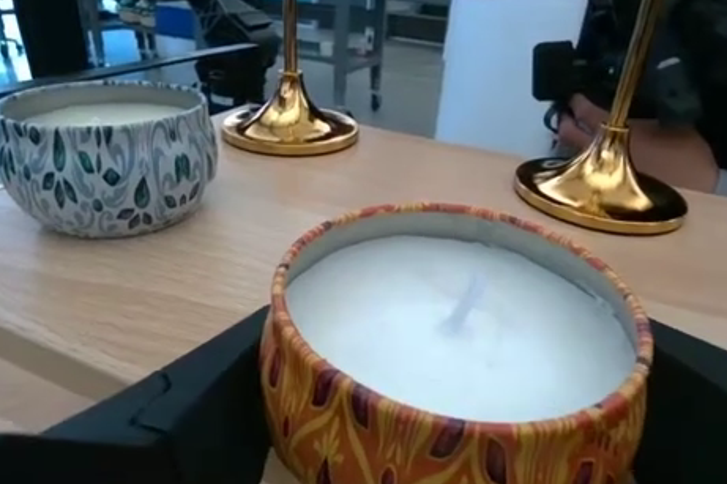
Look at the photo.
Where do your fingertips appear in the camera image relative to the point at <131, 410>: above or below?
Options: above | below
above
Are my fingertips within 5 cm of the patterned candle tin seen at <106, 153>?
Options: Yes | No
No
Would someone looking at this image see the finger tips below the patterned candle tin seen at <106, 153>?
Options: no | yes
yes
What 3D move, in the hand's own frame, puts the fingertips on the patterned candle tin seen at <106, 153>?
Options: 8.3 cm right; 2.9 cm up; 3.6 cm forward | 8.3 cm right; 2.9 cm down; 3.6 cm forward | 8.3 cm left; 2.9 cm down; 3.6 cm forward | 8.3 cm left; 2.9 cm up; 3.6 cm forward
8.3 cm left; 2.9 cm up; 3.6 cm forward
